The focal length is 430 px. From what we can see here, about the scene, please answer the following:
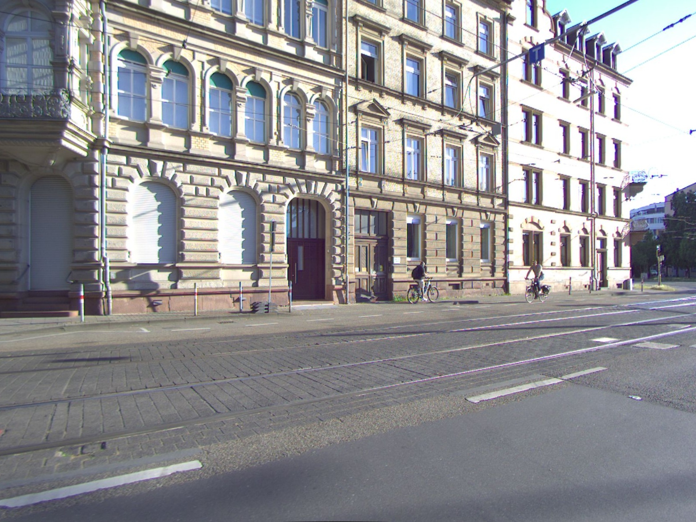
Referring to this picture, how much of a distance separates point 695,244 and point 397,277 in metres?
67.8

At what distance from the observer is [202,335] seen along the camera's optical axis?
30.5 feet

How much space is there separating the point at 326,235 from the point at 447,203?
730 centimetres

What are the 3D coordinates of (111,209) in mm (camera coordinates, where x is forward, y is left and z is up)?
(12904, 7215, 1500)

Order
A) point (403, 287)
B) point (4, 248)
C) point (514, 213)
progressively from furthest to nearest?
point (514, 213), point (403, 287), point (4, 248)

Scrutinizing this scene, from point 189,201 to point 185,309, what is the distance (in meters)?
3.50

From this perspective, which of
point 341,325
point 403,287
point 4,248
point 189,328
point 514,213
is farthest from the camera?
point 514,213

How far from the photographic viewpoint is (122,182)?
13.0 metres

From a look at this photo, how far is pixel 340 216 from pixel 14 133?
10.9 m

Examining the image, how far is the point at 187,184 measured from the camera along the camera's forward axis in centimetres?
1412

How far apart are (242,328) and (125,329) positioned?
2.73 m

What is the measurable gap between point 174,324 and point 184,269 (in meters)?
3.32

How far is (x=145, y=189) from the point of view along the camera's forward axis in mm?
13652

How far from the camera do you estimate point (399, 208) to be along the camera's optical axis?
19731 millimetres

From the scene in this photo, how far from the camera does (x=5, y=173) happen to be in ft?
40.0

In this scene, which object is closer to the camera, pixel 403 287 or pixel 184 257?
pixel 184 257

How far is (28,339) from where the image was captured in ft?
28.2

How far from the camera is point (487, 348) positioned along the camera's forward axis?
7865 mm

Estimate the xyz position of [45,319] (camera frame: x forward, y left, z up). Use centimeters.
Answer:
(1099, 791, -147)

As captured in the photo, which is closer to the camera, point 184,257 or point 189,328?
point 189,328

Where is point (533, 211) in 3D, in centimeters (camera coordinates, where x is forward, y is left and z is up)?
(2576, -1105, 281)

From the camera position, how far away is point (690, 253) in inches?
2705
